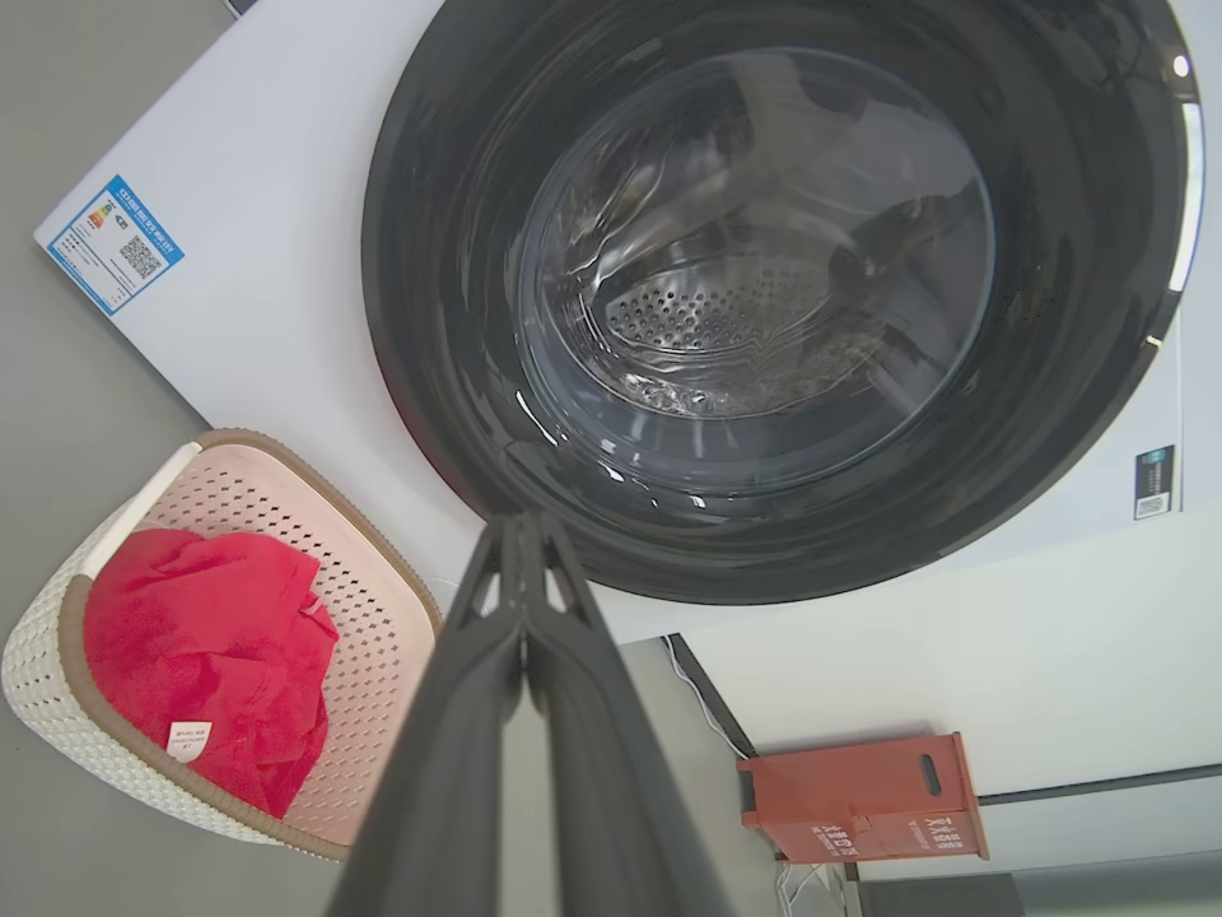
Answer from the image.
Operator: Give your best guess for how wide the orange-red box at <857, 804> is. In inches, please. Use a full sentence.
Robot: The estimated width of the orange-red box at <857, 804> is 10.0 inches.
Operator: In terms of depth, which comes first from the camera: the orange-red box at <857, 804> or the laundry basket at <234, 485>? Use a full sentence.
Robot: Of the orange-red box at <857, 804> and the laundry basket at <234, 485>, nearest the camera position is the laundry basket.
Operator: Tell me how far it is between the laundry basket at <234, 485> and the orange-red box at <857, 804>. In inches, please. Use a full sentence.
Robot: The actual distance between the laundry basket at <234, 485> and the orange-red box at <857, 804> is close to 56.3 inches.
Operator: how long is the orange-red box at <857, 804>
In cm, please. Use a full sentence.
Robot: In real life, the orange-red box at <857, 804> is about 47.0 centimeters long.
